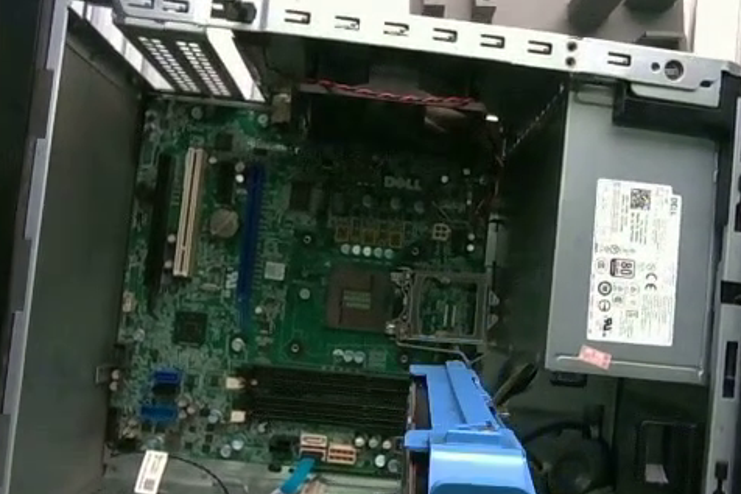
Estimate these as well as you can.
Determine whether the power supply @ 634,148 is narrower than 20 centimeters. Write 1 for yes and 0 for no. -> 1
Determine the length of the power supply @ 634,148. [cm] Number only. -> 11.8
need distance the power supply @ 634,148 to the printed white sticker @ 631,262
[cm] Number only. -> 5.5
